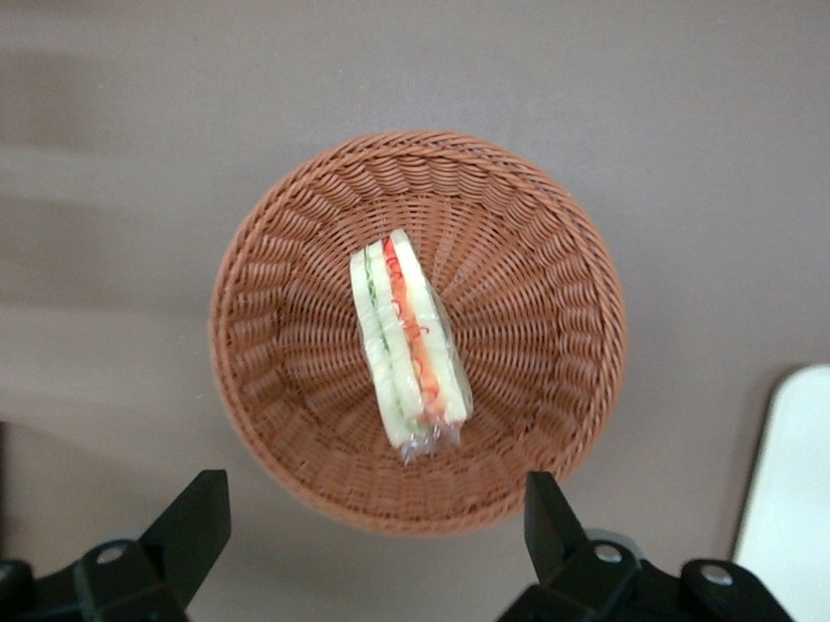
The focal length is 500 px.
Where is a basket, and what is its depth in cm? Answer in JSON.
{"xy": [279, 324], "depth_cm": 40.0}
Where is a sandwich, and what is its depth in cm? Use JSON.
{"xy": [407, 351], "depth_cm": 30.5}
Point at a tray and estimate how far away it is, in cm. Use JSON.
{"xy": [790, 494], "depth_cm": 42.0}
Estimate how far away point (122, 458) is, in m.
0.438
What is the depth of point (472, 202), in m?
0.377
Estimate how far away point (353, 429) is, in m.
0.411
